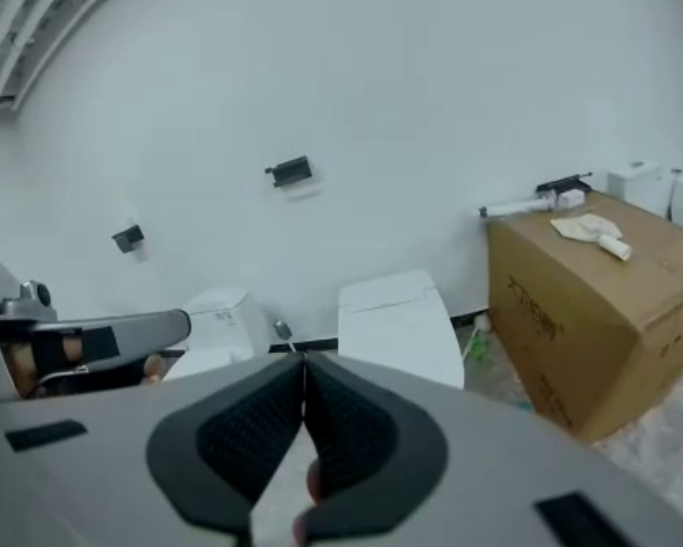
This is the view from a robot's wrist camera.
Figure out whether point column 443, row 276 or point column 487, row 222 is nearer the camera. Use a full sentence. Weighing point column 487, row 222 against point column 443, row 276 for camera distance, the nearer is point column 487, row 222.
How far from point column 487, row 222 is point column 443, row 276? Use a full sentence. The 3D distance between point column 443, row 276 and point column 487, row 222 comes to 33.8 centimetres.
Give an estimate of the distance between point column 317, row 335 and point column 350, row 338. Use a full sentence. Point column 317, row 335 and point column 350, row 338 sit about 63.7 centimetres from each other.
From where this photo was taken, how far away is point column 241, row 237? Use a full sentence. The distance from the camera to point column 241, row 237 is 118.8 centimetres.
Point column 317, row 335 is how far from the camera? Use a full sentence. The distance from the camera to point column 317, row 335 comes out to 148.4 centimetres.
